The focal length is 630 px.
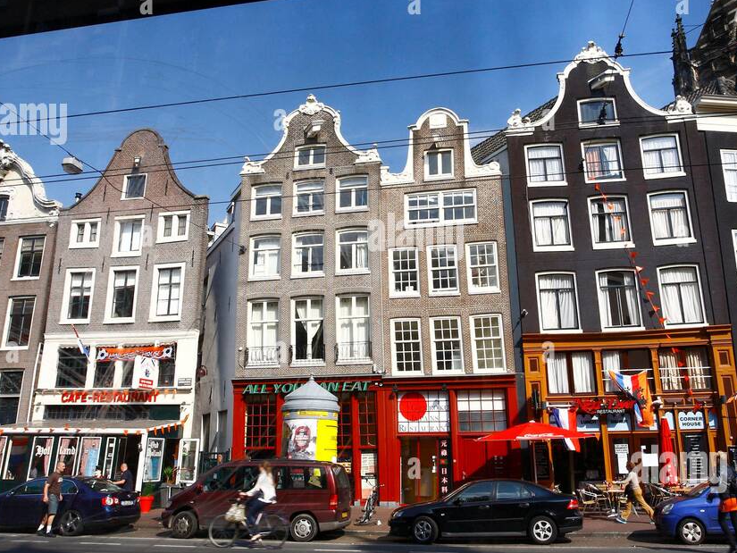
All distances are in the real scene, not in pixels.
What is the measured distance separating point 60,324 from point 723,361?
84.2 feet

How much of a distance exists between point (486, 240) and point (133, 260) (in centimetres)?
1458

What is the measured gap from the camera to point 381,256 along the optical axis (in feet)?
81.7

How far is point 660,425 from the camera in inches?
831

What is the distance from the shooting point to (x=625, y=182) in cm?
2367

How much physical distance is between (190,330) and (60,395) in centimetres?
570

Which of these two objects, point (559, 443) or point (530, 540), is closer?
point (530, 540)

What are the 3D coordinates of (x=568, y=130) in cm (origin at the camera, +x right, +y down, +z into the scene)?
(799, -580, 2449)

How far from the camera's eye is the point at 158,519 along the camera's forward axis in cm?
1888

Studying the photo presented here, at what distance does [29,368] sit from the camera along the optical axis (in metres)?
26.4

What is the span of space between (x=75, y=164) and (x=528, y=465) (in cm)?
1997

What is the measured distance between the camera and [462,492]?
14.7 meters

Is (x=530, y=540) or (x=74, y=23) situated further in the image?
(x=530, y=540)

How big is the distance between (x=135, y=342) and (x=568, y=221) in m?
18.0

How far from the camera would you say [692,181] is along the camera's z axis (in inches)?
909

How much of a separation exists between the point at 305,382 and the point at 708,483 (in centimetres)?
1436

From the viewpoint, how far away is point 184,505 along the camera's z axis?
51.8ft

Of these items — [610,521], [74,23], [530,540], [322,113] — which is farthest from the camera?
[322,113]

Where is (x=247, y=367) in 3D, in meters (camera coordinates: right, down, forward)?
(-4.71, 3.57, 24.98)

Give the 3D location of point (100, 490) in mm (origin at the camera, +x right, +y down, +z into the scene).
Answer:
(-6907, 5564, 16819)

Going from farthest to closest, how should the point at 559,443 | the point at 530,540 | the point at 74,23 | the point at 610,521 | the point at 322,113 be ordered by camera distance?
the point at 322,113
the point at 559,443
the point at 610,521
the point at 530,540
the point at 74,23

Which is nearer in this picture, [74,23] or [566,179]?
[74,23]

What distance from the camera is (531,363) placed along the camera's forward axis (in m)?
22.6
